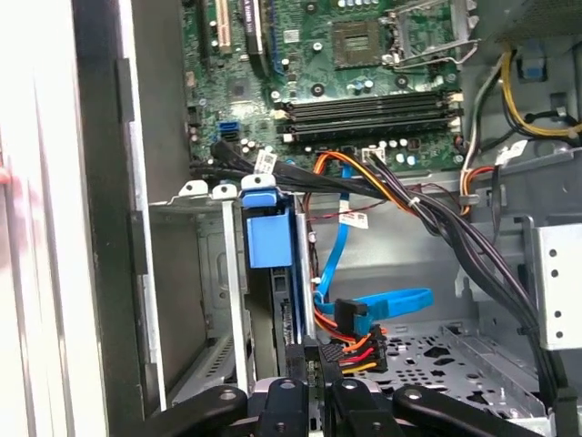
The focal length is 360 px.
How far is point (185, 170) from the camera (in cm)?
30.1
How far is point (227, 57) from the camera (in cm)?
33.0
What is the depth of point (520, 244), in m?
0.32
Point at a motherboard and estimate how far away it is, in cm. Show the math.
Position in the image: (296, 79)
Opposite edges: (186, 86), (459, 86)
Apparent span = 459 - 186 = 273 px
True span ≈ 24.7 cm
Depth = focal length * true span / apparent span = 360 * 24.7 / 273 = 32.6 cm
